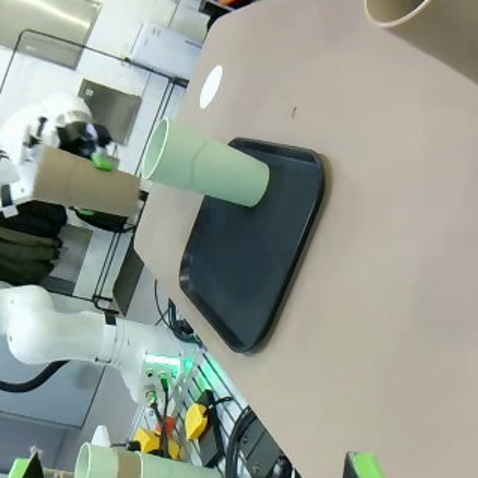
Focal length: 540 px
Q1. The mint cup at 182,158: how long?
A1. 0.175 m

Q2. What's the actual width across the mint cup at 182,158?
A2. 0.070 m

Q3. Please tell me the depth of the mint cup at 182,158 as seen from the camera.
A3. 0.665 m

